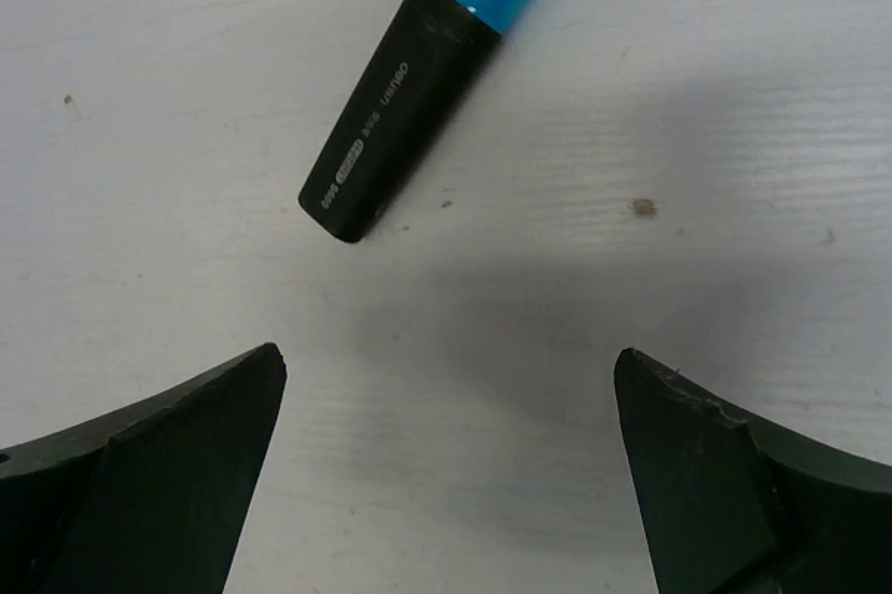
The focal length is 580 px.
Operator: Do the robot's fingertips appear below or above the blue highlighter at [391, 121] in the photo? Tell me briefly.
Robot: In the photo, the robot's fingertips are below the blue highlighter at [391, 121].
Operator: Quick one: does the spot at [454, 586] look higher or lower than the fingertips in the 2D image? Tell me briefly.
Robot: The spot at [454, 586] is lower in the 2D image.
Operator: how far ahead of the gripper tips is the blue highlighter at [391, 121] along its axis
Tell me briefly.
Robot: 55 mm.
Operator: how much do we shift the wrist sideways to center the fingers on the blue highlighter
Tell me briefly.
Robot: Best guess: 16 mm left.
